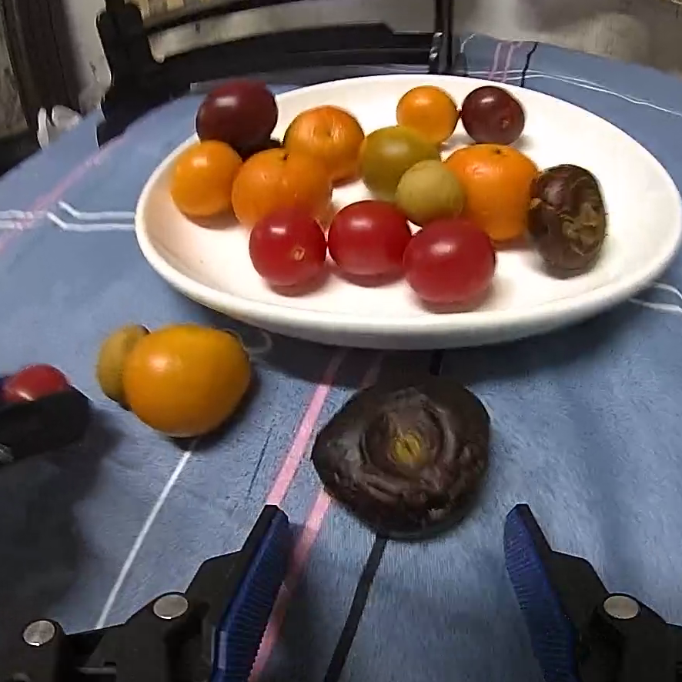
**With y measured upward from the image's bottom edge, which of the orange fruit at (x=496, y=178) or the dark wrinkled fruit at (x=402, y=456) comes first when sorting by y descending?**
the orange fruit

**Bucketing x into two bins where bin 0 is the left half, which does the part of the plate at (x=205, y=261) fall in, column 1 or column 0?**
column 0

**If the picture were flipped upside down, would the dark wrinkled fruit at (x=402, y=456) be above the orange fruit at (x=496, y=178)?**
yes

